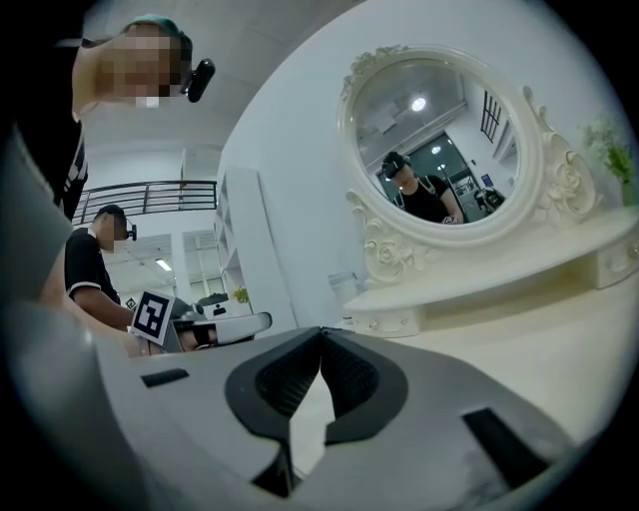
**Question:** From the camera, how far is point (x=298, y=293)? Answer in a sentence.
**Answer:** The depth of point (x=298, y=293) is 88 cm.

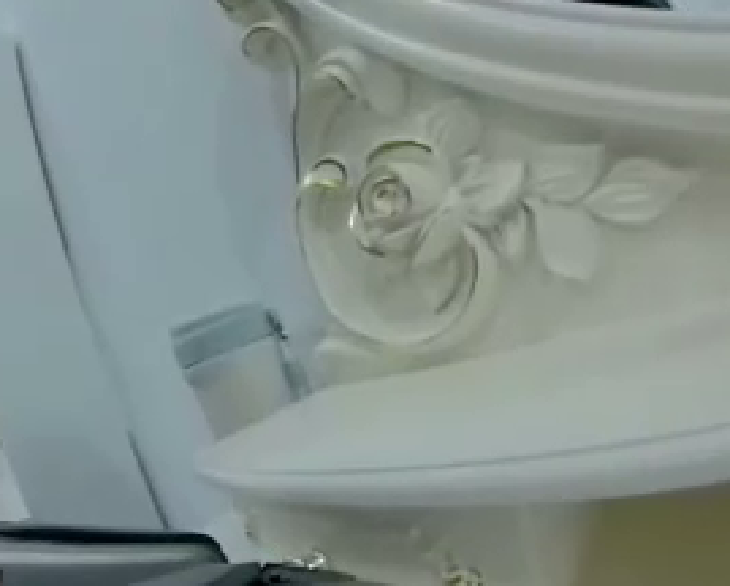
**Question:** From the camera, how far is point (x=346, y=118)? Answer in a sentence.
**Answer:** The depth of point (x=346, y=118) is 26 cm.

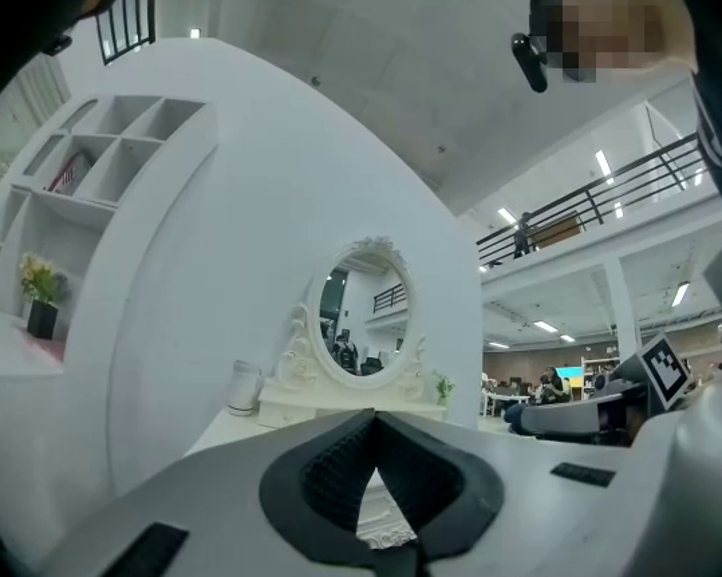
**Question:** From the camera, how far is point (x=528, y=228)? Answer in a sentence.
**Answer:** The depth of point (x=528, y=228) is 323 cm.

